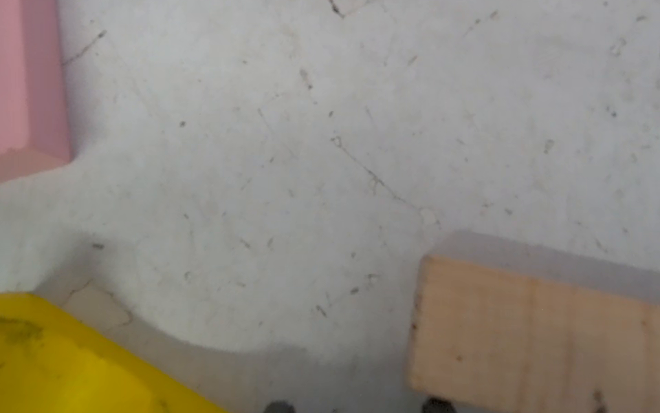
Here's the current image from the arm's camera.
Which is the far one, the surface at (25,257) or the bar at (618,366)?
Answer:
surface at (25,257)
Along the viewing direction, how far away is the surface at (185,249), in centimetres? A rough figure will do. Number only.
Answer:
11
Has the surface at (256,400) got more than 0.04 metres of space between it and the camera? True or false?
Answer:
True
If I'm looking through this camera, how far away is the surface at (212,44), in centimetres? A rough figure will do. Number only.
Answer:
12
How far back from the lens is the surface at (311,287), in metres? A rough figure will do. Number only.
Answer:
0.11
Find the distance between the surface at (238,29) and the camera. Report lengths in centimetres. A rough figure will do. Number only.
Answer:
12
